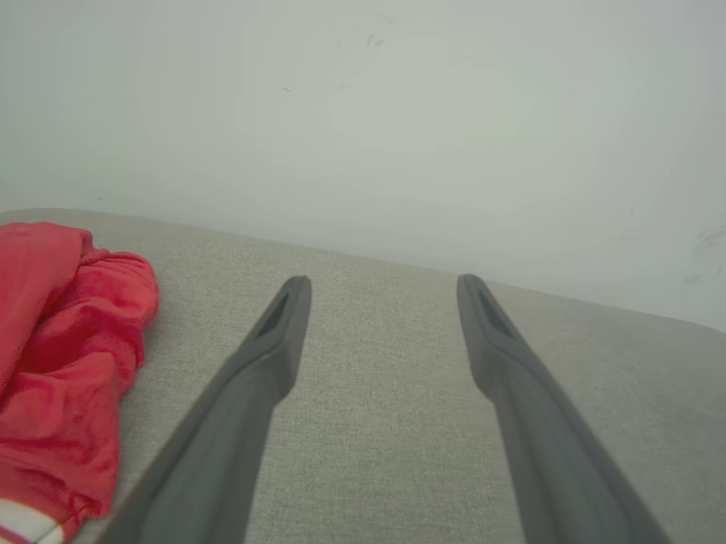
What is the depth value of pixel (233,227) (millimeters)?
638 mm
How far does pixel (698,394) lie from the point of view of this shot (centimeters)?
36.6 cm
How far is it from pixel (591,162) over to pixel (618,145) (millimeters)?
50 mm
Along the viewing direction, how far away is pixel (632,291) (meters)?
0.719 m
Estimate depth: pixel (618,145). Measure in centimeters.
57.1 cm
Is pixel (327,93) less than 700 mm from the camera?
Yes
